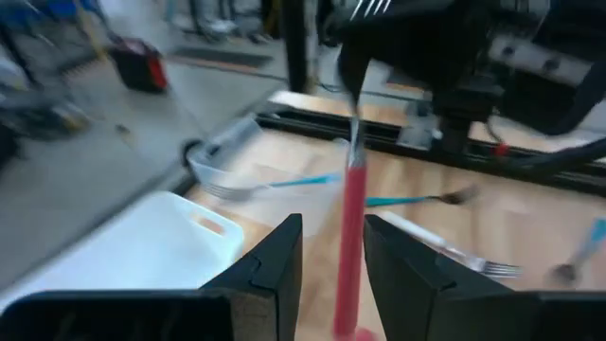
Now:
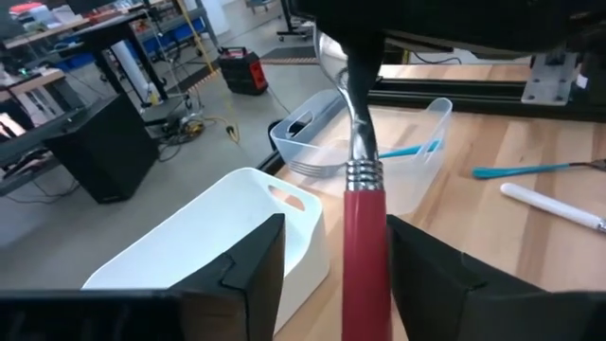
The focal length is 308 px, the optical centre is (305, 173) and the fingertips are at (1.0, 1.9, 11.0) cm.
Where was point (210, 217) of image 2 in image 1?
[128, 244]
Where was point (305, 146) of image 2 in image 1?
[223, 170]
